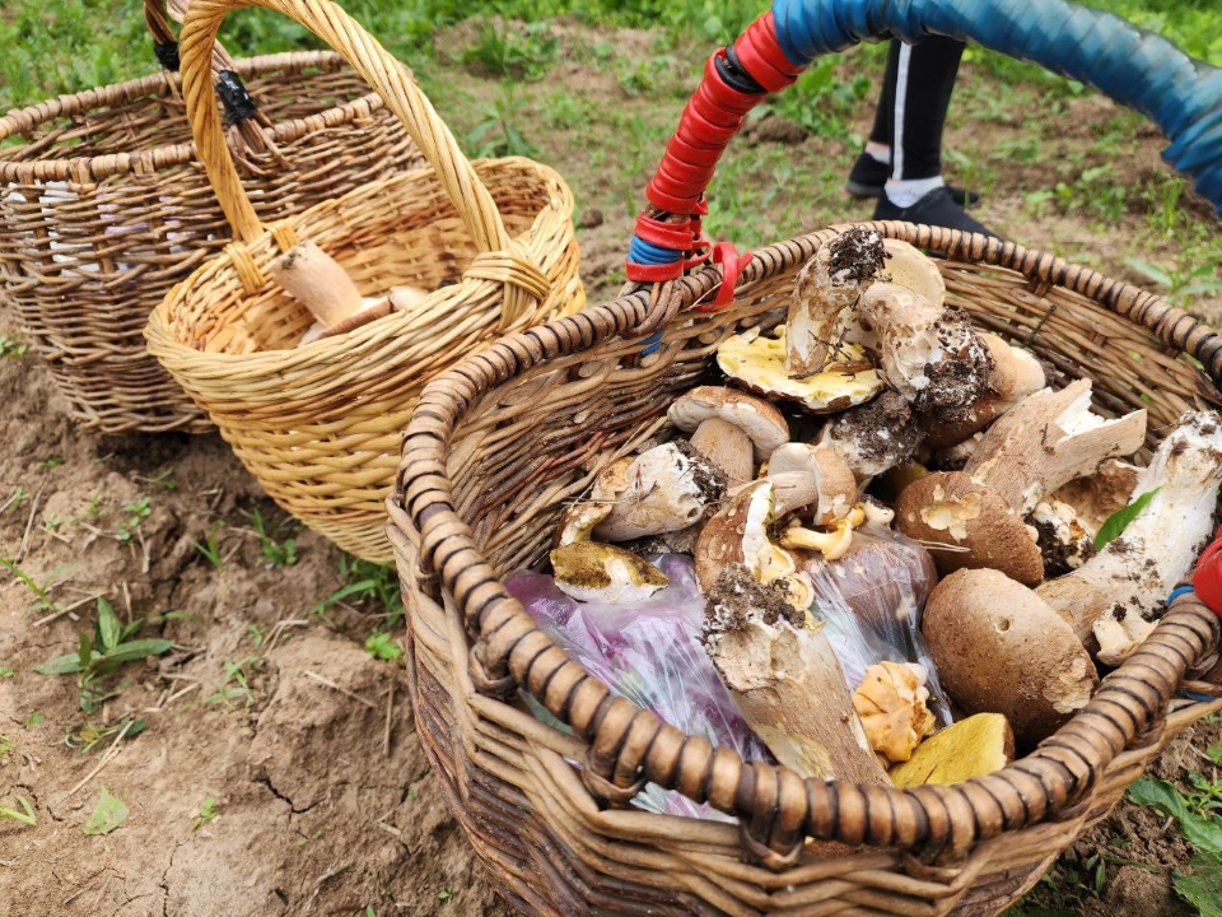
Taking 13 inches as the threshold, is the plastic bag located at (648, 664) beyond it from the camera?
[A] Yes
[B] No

A

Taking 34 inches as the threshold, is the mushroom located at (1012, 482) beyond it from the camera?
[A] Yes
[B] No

B

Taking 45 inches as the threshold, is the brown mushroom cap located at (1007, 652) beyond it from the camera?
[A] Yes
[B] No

B

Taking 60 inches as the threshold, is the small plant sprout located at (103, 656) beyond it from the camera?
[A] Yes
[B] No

B

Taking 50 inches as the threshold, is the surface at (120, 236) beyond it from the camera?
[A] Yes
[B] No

B

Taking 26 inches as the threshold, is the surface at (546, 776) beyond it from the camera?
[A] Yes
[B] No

B

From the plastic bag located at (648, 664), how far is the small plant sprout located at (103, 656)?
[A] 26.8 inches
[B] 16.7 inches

B

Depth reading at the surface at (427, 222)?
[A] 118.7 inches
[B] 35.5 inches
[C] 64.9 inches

B

